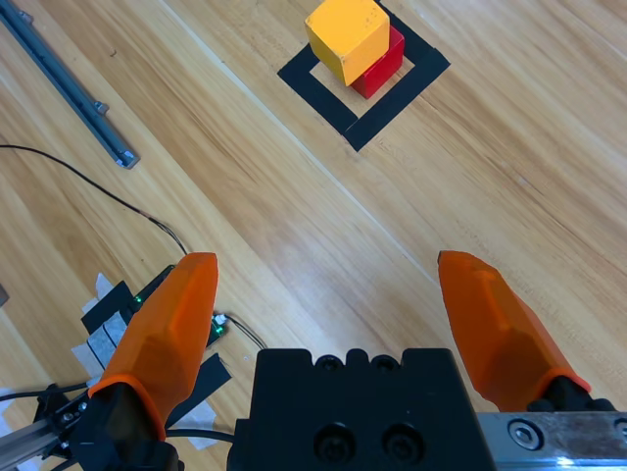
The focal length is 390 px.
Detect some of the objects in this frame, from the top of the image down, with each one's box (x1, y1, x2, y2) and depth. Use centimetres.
- yellow cube: [306, 0, 390, 85]; 24.3 cm
- black tape square: [278, 2, 450, 151]; 31.0 cm
- red cube: [351, 26, 405, 99]; 29.5 cm

